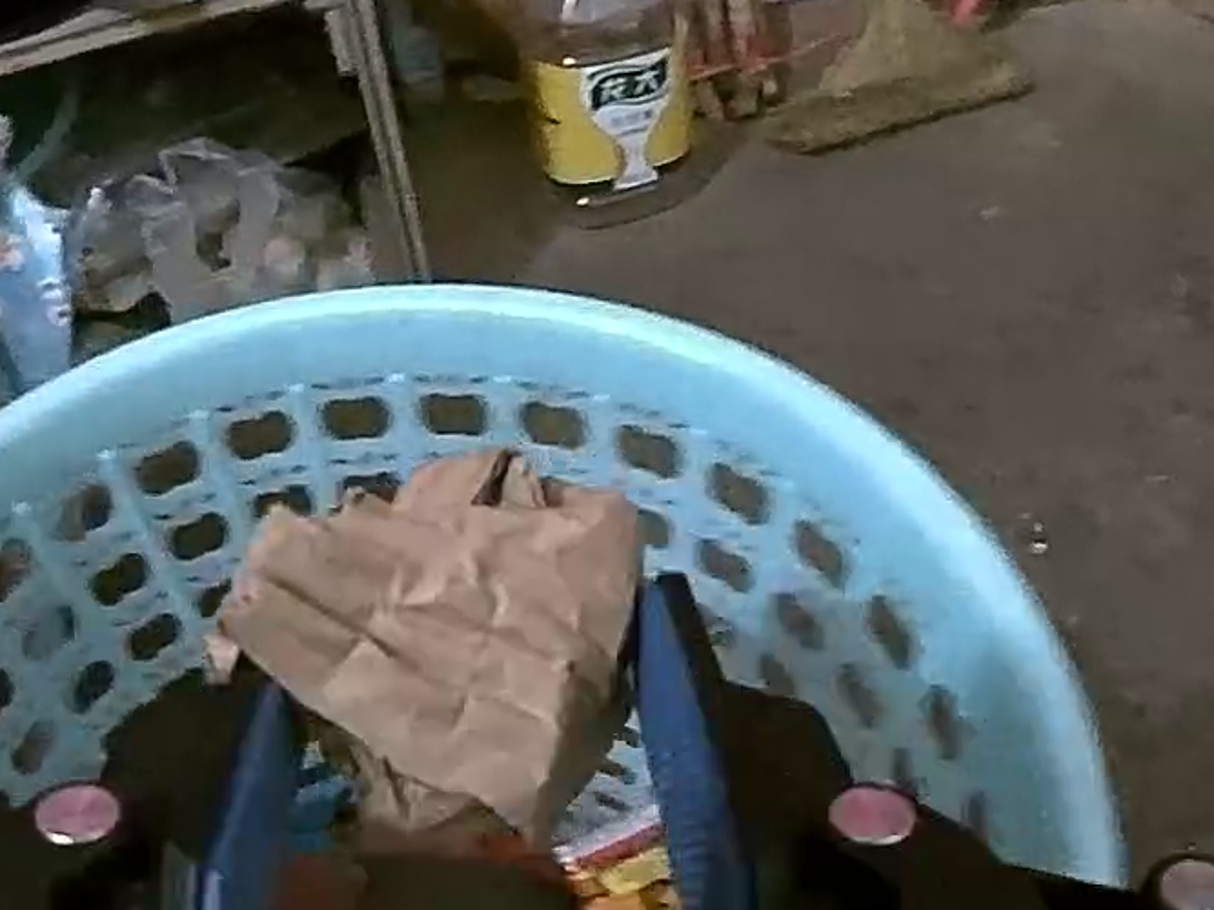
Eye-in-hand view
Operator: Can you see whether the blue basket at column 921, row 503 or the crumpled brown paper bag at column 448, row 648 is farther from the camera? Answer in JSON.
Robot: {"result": "blue basket"}
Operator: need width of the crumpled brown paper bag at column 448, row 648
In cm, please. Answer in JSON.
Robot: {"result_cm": 4.3}
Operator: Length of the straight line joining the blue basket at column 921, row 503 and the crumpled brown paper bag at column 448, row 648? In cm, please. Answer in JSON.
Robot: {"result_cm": 11.9}
